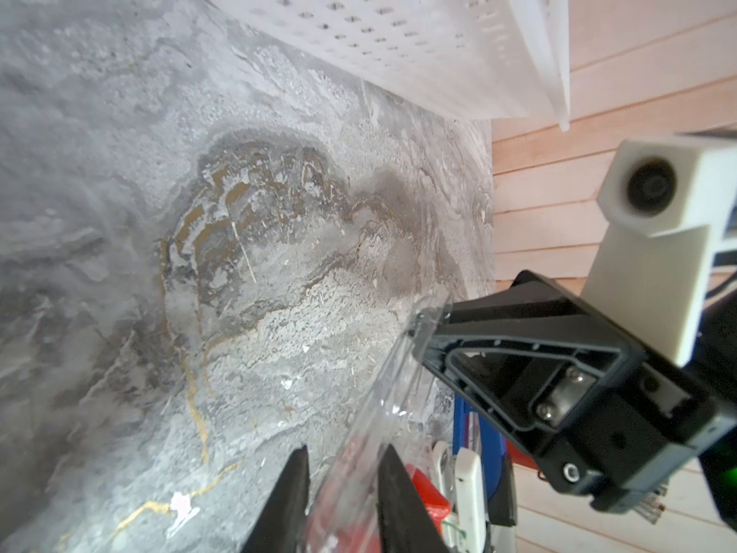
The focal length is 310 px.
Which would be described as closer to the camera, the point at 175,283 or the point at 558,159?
the point at 175,283

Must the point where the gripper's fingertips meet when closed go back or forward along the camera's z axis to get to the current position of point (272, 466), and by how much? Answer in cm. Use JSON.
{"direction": "forward", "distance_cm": 4.5}

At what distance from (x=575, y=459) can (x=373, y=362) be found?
0.375 feet

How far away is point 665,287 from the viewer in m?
0.135

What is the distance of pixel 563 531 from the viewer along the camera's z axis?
1.955ft

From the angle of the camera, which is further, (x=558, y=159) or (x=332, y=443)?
(x=558, y=159)

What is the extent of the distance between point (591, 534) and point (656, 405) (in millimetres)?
644

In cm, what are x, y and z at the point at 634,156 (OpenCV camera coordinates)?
(10.5, -4.4, 13.4)

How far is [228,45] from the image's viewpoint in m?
0.127

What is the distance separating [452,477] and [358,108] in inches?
11.95

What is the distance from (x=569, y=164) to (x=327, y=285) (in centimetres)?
53.6

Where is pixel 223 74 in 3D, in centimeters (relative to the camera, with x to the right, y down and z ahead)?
(-6.0, -7.8, 12.5)

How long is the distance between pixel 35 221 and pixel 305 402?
12.4 centimetres

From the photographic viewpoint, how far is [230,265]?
0.406 ft

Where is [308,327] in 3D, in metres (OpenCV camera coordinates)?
(-0.033, 0.026, 0.161)

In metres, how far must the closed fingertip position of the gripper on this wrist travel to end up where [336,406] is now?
0.087

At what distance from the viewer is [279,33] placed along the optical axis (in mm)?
143

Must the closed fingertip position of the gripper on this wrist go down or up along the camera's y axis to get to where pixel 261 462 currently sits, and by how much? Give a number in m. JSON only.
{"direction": "down", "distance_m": 0.026}

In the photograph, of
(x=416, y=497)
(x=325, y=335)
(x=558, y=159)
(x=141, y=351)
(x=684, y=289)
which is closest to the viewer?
(x=416, y=497)

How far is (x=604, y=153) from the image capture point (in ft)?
1.697

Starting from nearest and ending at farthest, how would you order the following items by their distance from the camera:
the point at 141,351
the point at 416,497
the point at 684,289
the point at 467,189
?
the point at 416,497
the point at 141,351
the point at 684,289
the point at 467,189

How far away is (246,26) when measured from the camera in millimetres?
135

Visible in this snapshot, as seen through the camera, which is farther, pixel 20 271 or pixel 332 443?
pixel 332 443

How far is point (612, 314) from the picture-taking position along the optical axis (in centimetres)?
15.8

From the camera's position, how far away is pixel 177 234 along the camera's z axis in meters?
0.107

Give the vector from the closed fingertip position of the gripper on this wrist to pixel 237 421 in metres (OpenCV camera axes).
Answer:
(-0.047, 0.004, 0.030)
